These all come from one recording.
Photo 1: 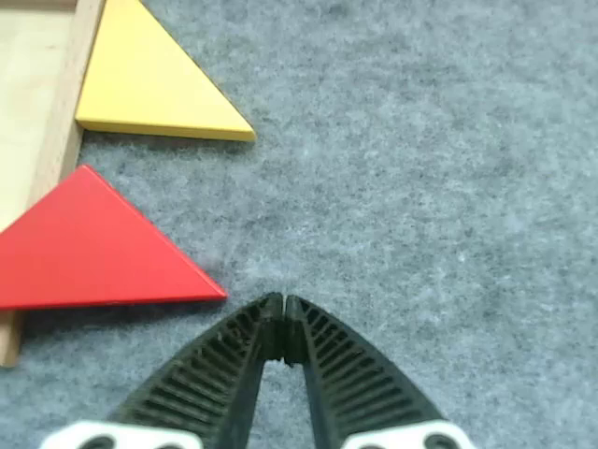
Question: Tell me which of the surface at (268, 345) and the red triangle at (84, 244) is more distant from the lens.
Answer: red triangle at (84, 244)

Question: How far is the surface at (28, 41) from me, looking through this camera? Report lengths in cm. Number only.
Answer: 17.5

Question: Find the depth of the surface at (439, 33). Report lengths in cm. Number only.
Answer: 17.8

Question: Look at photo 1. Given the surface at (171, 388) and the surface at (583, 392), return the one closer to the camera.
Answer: surface at (171, 388)

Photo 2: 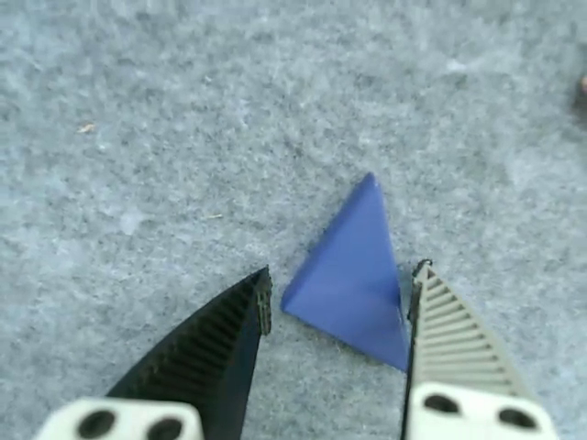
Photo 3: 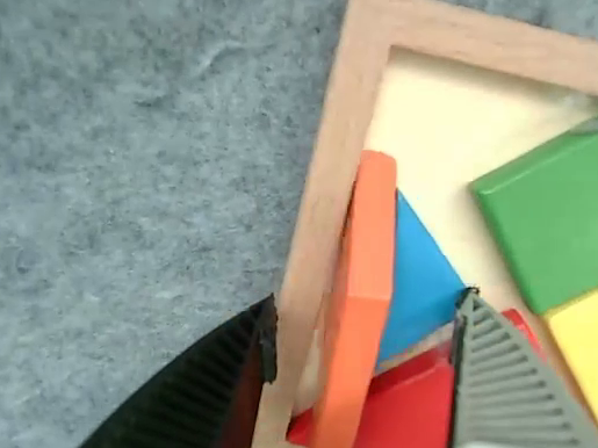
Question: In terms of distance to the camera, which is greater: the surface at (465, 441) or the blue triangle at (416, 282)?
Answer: blue triangle at (416, 282)

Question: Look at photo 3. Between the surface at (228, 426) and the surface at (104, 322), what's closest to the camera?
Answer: surface at (228, 426)

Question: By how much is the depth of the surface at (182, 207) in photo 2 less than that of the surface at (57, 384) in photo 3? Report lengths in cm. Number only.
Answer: 2.8

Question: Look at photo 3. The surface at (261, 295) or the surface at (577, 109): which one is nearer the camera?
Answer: surface at (577, 109)

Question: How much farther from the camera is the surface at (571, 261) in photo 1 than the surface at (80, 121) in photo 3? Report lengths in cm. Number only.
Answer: 2.6

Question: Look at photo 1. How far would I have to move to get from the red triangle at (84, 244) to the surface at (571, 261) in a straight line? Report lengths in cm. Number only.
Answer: 16.5

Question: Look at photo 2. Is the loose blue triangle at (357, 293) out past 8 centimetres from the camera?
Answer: yes

